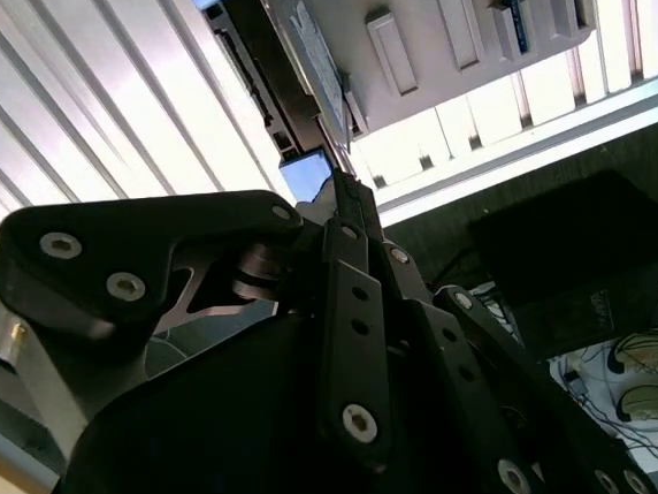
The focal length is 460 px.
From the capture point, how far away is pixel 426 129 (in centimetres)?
34.5

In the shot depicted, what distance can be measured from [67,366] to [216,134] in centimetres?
29.9

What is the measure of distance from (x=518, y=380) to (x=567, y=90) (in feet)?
0.985

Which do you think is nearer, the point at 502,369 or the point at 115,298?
the point at 115,298

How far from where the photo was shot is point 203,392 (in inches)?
2.61

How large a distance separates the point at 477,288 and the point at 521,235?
0.182m

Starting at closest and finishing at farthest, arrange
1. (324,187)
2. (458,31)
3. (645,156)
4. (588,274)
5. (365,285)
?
(365,285), (324,187), (458,31), (588,274), (645,156)

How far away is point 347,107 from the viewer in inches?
11.29

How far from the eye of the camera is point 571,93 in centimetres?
33.2

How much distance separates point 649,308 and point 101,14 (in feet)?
3.931

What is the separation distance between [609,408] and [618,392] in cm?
9.5

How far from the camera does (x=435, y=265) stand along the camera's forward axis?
141.0 cm

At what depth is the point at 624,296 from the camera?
1.027m

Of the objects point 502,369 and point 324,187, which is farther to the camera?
point 324,187

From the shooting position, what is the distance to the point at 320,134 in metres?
0.187

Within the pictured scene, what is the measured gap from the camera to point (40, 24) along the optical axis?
0.976ft

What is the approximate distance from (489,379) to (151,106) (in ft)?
1.030

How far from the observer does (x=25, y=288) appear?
0.227 feet

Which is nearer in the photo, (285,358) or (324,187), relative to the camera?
(285,358)

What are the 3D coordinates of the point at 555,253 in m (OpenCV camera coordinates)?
(0.540, 0.016, 1.103)

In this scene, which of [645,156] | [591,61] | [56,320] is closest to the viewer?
[56,320]

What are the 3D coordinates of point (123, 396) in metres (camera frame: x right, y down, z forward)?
(-0.028, 0.020, 0.061)

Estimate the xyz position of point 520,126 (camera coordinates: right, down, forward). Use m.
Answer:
(0.145, -0.092, 0.345)
